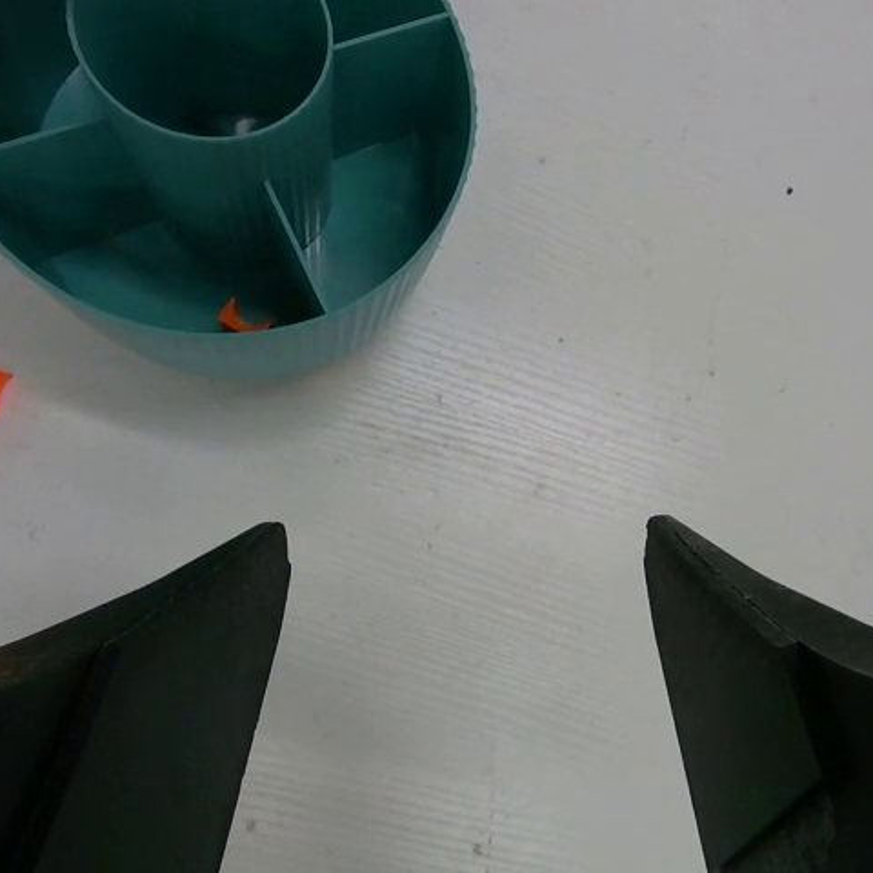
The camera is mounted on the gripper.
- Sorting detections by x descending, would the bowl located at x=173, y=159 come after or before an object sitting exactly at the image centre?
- after
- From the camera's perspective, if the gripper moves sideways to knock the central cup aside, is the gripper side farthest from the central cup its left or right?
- right
